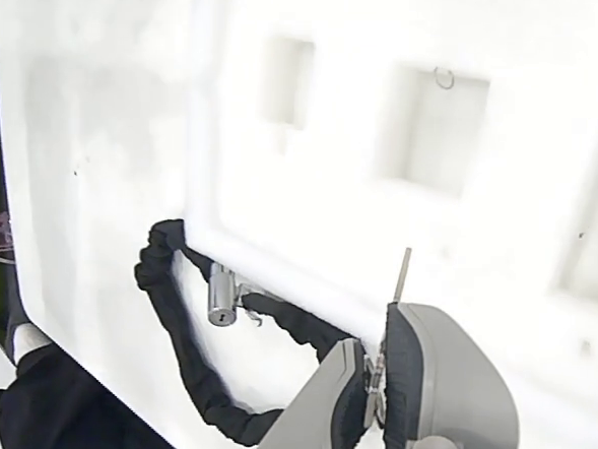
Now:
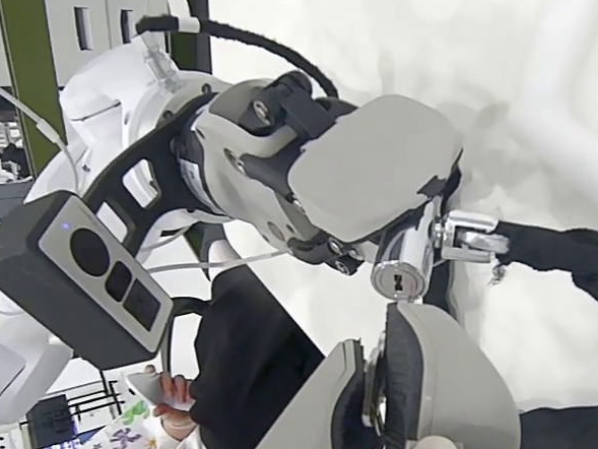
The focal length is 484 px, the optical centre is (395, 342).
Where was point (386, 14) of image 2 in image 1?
[134, 114]
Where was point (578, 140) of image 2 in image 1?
[229, 179]
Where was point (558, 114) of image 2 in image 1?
[217, 165]
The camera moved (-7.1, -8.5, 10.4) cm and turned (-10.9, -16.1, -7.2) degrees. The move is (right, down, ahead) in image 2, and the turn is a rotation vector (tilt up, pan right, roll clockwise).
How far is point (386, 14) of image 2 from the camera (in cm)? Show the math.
Match in image 1: (134, 114)
Lens distortion: too large to triangulate
Depth by eye: about 28.6 cm
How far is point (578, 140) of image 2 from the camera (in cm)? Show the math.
Match in image 1: (229, 179)
Lens distortion: small
With the camera's turn undone = (229, 179) rotated by (10.9, 16.1, 7.2) degrees = (391, 67)
Parallax in x = 391 - 578 = -187 px
Pixels from centre = 391 - 395 = -4 px
Depth = (focal length * move right - pixels from centre * move ahead) / parallax = (484 * (-7.1) - (-4) * 10.4) / (-187) = (-3436.4 - (-41.6)) / (-187) = -3394.8 / (-187) = 18.2 cm
